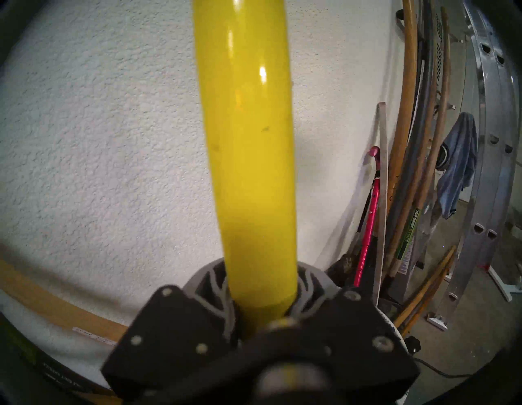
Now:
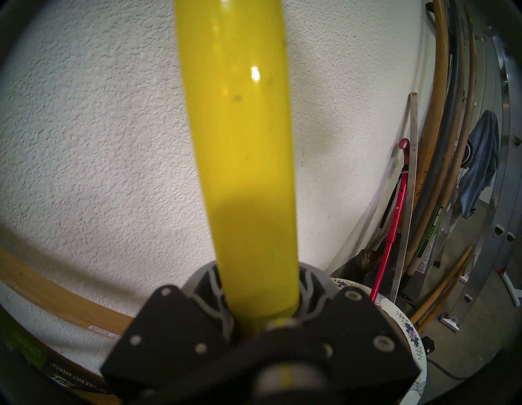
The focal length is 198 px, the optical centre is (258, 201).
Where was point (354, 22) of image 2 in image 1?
[316, 40]
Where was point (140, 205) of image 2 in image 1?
[117, 217]
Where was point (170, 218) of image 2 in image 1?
[145, 230]
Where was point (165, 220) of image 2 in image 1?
[141, 231]
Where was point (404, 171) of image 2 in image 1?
[376, 178]
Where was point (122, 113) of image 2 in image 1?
[99, 136]
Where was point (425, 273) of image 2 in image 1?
[407, 274]
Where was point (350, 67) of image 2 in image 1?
[314, 83]
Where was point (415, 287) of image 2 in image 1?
[398, 288]
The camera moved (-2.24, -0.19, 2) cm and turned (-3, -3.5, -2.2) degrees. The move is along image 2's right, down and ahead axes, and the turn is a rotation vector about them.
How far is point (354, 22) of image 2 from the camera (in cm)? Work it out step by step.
Match in image 1: (316, 40)
Lens distortion: too large to triangulate
Estimated depth: about 23.4 cm
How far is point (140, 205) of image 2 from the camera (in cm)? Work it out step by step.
Match in image 1: (117, 217)
Lens distortion: too large to triangulate
Estimated depth: about 18.2 cm
